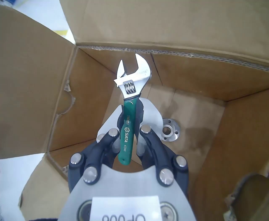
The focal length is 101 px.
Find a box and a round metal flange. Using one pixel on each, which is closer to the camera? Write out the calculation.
Box: pixel (31, 83), depth ~ 15.0 cm
Round metal flange: pixel (169, 132), depth ~ 23.5 cm
Depths: 15.0 < 23.5
Closer: box
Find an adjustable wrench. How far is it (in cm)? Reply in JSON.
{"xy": [131, 83], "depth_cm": 12.3}
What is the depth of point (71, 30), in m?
0.160
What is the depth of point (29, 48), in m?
0.136
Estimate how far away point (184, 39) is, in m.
0.099
